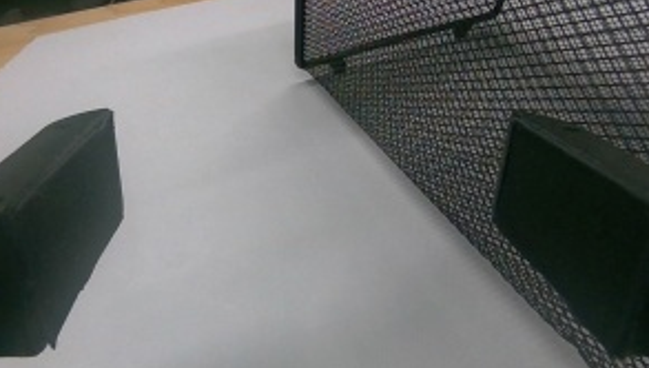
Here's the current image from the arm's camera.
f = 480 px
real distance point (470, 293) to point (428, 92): 14.6 centimeters
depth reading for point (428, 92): 31.1 centimeters
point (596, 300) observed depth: 8.7 centimeters
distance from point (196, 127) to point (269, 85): 6.1 centimeters
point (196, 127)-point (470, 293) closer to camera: point (470, 293)
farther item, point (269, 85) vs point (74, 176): point (269, 85)
